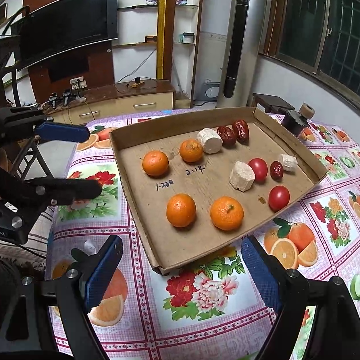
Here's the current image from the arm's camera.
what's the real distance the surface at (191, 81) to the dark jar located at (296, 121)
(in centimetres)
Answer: 182.8 centimetres.
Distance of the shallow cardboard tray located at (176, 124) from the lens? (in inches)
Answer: 11.3 inches.
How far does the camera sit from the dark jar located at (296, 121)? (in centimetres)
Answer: 30.3 centimetres.
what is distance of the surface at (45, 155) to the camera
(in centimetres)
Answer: 131.9 centimetres.
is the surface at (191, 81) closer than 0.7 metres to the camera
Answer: No.
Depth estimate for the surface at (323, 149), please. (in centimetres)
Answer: 34.3 centimetres.
